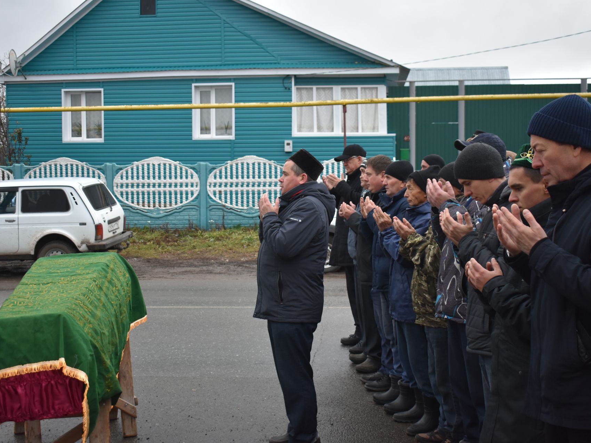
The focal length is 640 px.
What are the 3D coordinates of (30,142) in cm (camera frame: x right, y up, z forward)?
(-881, 264, 2118)

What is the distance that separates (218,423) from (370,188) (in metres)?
2.47

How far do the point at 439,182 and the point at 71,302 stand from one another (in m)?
2.56

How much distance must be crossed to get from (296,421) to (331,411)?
916 mm

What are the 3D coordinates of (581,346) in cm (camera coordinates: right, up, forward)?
(109, -48, 244)

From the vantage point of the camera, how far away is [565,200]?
2.65 meters

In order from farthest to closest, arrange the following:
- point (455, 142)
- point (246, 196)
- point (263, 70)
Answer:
1. point (263, 70)
2. point (246, 196)
3. point (455, 142)

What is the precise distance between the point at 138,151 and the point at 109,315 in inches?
694

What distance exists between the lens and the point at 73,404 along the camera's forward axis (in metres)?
3.49

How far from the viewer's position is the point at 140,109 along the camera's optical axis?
15.6 meters

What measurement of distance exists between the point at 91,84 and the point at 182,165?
637 centimetres

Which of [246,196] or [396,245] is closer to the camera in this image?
[396,245]

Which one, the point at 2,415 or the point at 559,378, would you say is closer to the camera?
the point at 559,378

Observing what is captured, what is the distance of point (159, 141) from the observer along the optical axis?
826 inches

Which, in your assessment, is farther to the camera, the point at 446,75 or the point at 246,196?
the point at 446,75

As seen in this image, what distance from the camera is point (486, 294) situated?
3118mm

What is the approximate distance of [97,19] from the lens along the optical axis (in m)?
21.2

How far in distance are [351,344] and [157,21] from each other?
55.2 ft

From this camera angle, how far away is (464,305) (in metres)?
3.92

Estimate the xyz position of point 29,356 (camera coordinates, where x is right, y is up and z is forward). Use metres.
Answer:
(-1.40, -0.71, 3.36)

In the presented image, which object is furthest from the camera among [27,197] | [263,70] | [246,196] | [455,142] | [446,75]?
[446,75]

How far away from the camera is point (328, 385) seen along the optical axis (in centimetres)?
590

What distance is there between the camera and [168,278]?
38.5ft
